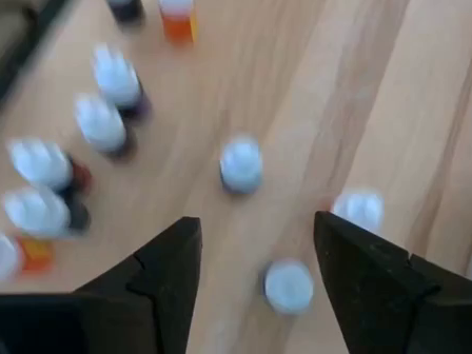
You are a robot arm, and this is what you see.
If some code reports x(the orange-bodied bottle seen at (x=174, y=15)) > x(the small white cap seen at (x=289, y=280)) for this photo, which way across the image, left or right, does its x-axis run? left
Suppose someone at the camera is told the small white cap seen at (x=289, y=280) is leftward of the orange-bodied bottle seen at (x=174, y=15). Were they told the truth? no
